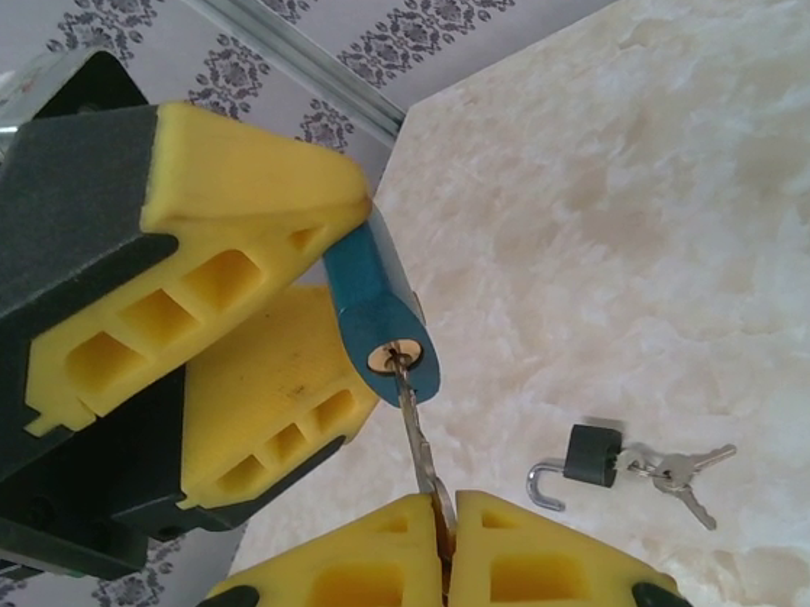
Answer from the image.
Seen from the camera, does reaching the blue padlock near (377, 307) from its right put the hand between the small black padlock near (593, 455) and the blue padlock near (377, 307)?
[A] no
[B] yes
B

Which way, left or right, should the view swing so the shot moves off the small black padlock near (593, 455) and onto the blue padlock near (377, 307)?
[A] right
[B] left
B

For the blue padlock near (377, 307) and the small black padlock near (593, 455) to be equally far from the camera by moving only the small black padlock near (593, 455), should the small black padlock near (593, 455) go away from the camera or toward the camera?
[A] toward the camera
[B] away from the camera
A

If the photo is trimmed a little at a time from the bottom, which of the blue padlock near (377, 307) or the small black padlock near (593, 455) gets cut off first?
[A] the small black padlock
[B] the blue padlock
A

